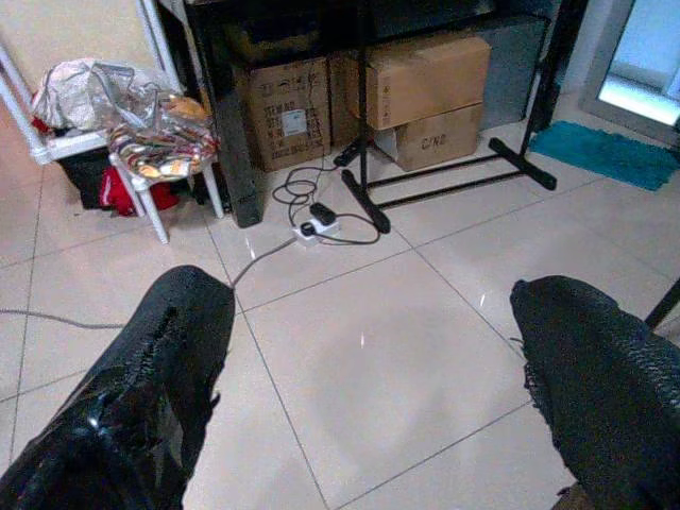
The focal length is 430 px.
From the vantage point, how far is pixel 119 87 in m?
1.203

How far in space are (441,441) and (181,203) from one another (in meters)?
1.134

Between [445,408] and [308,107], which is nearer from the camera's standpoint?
[445,408]

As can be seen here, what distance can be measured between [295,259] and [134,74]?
29.53 inches

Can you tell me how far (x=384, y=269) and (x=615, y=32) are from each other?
4.412 ft

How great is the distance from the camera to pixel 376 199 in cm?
146.3

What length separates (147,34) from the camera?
1.536 metres

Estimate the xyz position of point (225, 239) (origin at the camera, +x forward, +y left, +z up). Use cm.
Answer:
(136.1, 36.3, 3.5)

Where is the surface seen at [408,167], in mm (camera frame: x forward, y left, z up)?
(1559, -242, 301)

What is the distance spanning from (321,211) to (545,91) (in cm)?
100.6

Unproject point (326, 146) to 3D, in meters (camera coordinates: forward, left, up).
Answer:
(1.666, 0.056, 0.403)

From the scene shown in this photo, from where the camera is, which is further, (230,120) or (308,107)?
(308,107)

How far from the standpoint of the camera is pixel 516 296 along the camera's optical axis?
0.103 meters

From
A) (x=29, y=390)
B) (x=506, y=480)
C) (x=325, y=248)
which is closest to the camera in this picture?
(x=506, y=480)

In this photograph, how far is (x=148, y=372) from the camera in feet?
0.220

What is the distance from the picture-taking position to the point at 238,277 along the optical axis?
4.043 feet

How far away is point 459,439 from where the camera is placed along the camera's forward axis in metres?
0.872

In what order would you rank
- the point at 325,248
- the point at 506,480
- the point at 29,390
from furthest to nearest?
the point at 325,248, the point at 29,390, the point at 506,480

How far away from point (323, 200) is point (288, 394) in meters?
0.713

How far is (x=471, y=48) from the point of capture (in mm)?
1385

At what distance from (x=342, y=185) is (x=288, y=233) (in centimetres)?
29.8

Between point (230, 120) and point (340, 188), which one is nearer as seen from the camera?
point (230, 120)

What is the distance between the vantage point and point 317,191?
1.516 m
